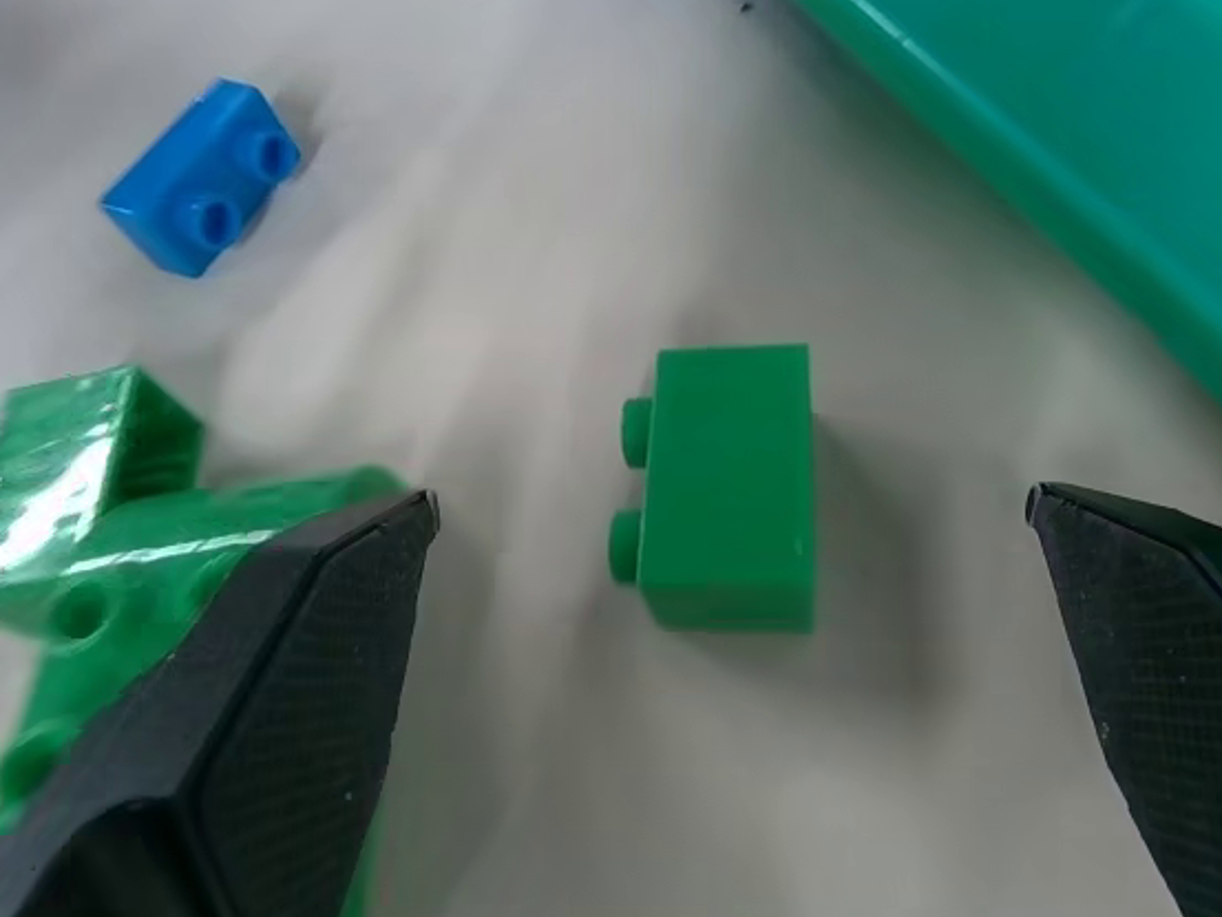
the large green block @ (719,544), width
Report lengths in centimetres. Round it.
=> 2 cm
Give the 3D distance separating the studded blue block @ (188,197) and the large green block @ (719,544). Report lengths in centimetres. Round it.
=> 11 cm
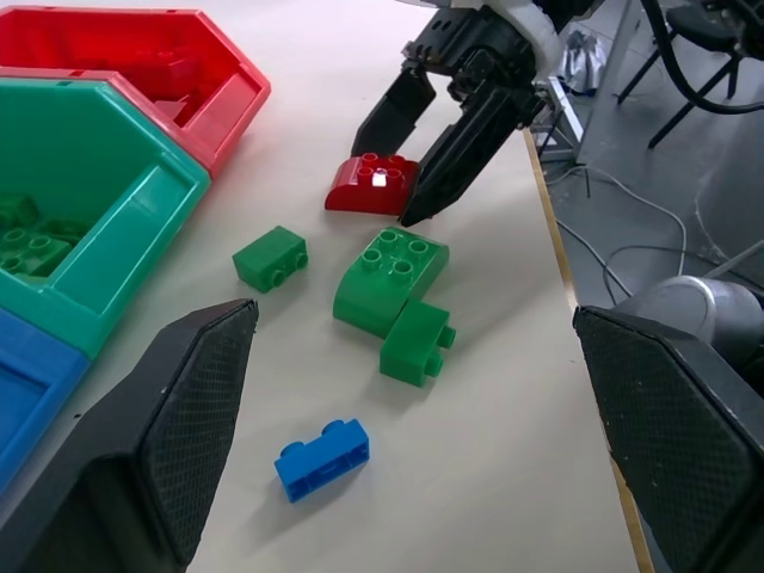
Give the 3D distance separating the large green block @ (396,269) and the red block @ (373,184). Report lengths in centimetres. Round it.
=> 6 cm
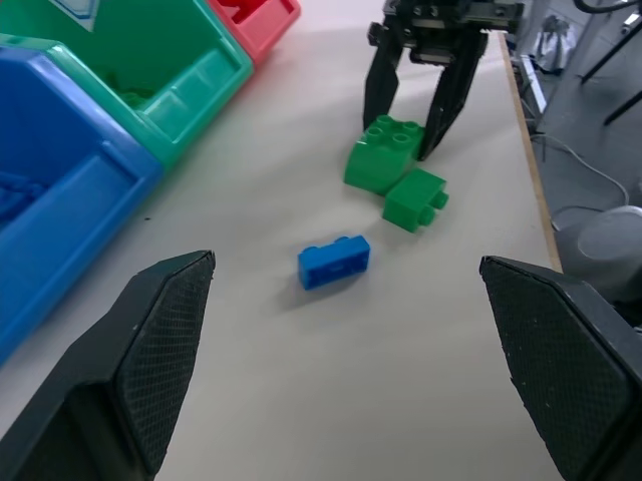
Give the 3D distance separating the red block @ (257,22) and the large green block @ (384,154). Report lengths in centimetres. Round it.
=> 16 cm
